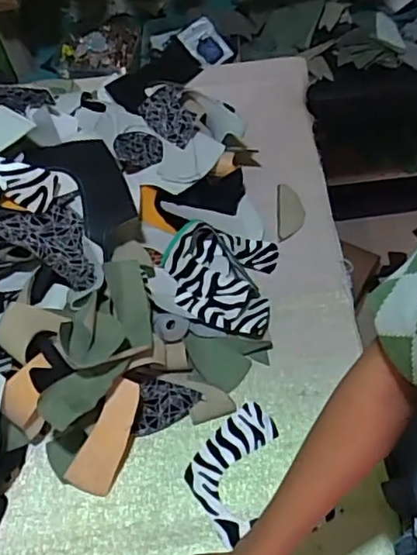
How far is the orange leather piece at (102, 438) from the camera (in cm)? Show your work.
Edges: (138, 384), (79, 489)
Physical size: about 13.7 cm
Apparent size = sqrt((138 - 79)^2 + (489 - 384)^2) = 120 px
Focal length: about 590 px
Distance from the camera = focal length * physical size / apparent size = 590 * 13.7 / 120 = 67.4 cm
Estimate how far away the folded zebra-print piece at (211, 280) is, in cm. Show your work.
Edges: (157, 269), (269, 314)
Physical size: about 16.0 cm
Apparent size = sqrt((269 - 157)^2 + (314 - 269)^2) = 121 px
Distance from the camera = focal length * physical size / apparent size = 590 * 16.0 / 121 = 78.0 cm
